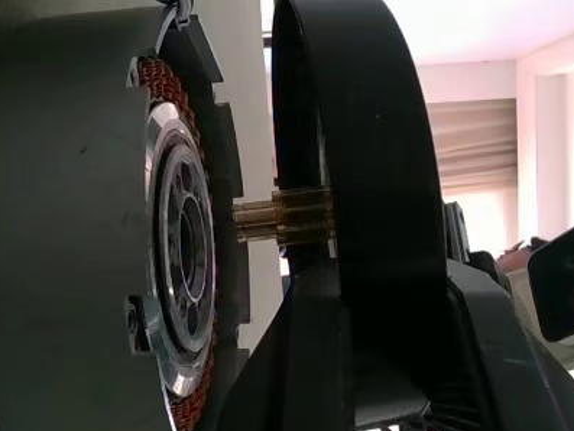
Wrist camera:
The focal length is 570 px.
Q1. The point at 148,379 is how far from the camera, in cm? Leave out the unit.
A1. 9.4

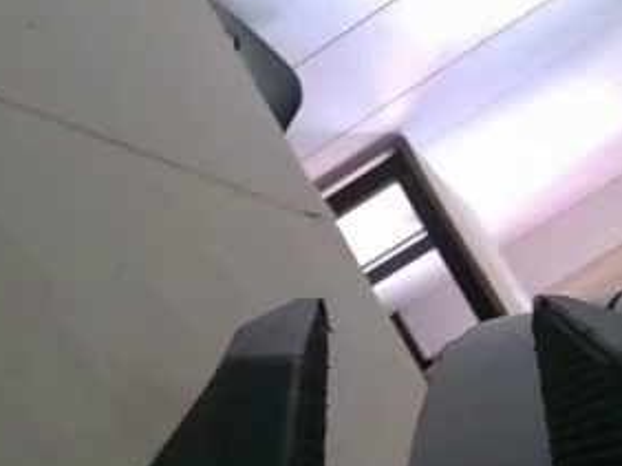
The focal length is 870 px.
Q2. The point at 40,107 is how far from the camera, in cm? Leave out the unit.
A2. 30.9

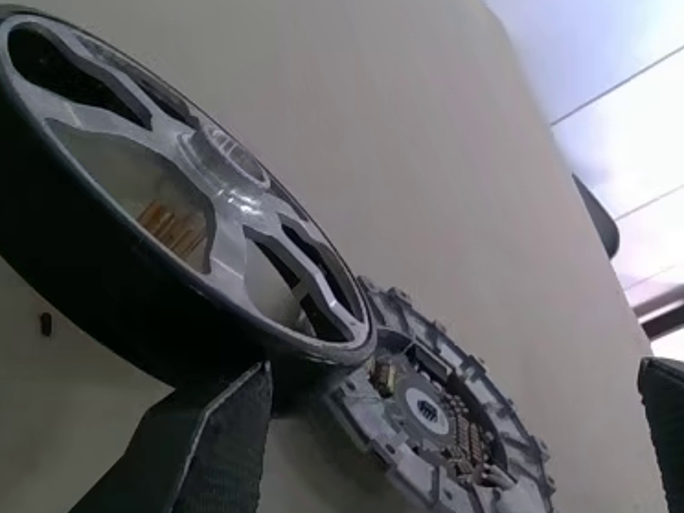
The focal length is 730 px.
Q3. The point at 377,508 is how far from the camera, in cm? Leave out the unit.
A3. 16.7

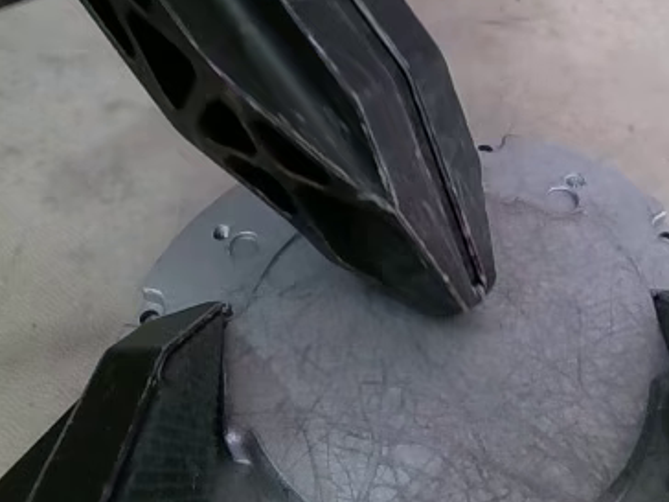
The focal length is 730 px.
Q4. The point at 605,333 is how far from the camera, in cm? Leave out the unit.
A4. 9.7

